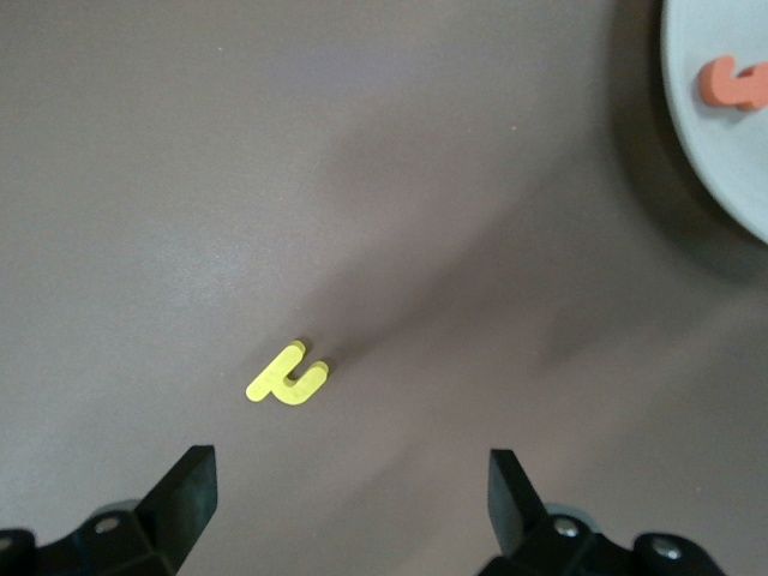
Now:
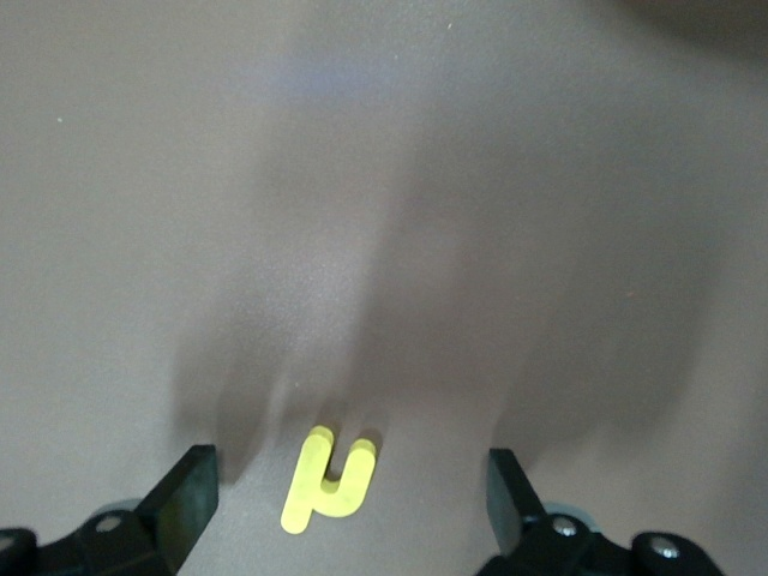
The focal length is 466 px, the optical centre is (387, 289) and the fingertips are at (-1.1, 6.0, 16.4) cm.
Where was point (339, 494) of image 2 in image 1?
[293, 389]
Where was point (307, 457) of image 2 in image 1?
[283, 358]
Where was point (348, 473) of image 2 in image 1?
[304, 379]
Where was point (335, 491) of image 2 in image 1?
[291, 386]
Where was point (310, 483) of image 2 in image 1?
[277, 373]
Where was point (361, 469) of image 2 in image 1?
[314, 380]
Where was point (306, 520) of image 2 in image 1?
[263, 395]
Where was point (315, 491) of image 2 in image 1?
[278, 380]
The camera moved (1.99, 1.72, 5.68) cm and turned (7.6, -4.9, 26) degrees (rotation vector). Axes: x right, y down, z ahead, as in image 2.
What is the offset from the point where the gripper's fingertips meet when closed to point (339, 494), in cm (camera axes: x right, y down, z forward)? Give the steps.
Match in image 1: (293, 389)
Lens distortion: small
Corrected for the turn = (293, 389) rotated by (-7.6, 4.9, -26) degrees = (398, 476)
Shift in x = 398 - 339 = 59 px
Pixels from centre = 398 - 387 = 11 px
Depth = (focal length * move right - pixels from centre * move ahead) / shift = (466 * 1.99 - 11 * 5.68) / 59 = (927.34 - 62.48) / 59 = 864.86 / 59 = 14.7 cm
Right of the camera = (x - centre x) * depth / focal length = (339 - 387) * 14.7 / 466 = -1.5 cm
Down from the camera = (y - centre y) * depth / focal length = (494 - 289) * 14.7 / 466 = 6.5 cm
Offset = (right, down, depth) - fingertips = (-1.5, 6.5, 14.7) - (-1.1, 6.0, 16.4) = (-0.4, 0.5, -1.7) cm
Between the fingers? yes
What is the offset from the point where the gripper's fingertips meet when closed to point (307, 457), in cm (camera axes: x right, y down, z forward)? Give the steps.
Match in image 1: (283, 358)
Lens distortion: small
Corrected for the turn = (283, 358) rotated by (-7.6, 4.9, -26) degrees = (375, 451)
Shift in x = 375 - 307 = 68 px
Pixels from centre = 375 - 387 = -12 px
Depth = (focal length * move right - pixels from centre * move ahead) / shift = (466 * 1.99 - (-12) * 5.68) / 68 = (927.34 - (-68.16)) / 68 = 995.5 / 68 = 14.6 cm
Right of the camera = (x - centre x) * depth / focal length = (307 - 387) * 14.6 / 466 = -2.5 cm
Down from the camera = (y - centre y) * depth / focal length = (457 - 289) * 14.6 / 466 = 5.3 cm
Offset = (right, down, depth) - fingertips = (-2.5, 5.3, 14.6) - (-1.1, 6.0, 16.4) = (-1.4, -0.7, -1.8) cm
Between the fingers? yes
